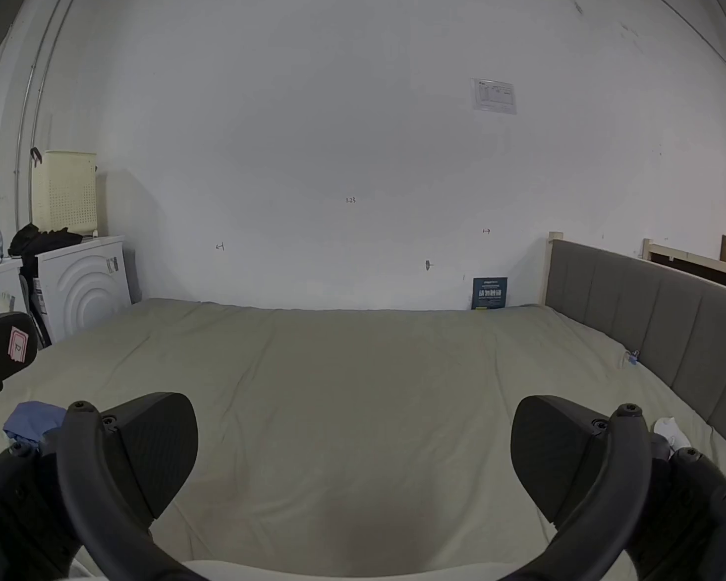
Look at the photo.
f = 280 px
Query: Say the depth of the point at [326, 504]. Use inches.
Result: 14.1 in
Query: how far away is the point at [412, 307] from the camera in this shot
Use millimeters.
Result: 1279 mm
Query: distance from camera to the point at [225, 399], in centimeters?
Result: 57.9 cm
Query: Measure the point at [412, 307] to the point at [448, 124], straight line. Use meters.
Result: 0.843 m
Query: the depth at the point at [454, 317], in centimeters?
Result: 107.6 cm
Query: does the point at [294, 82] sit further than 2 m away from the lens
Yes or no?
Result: no
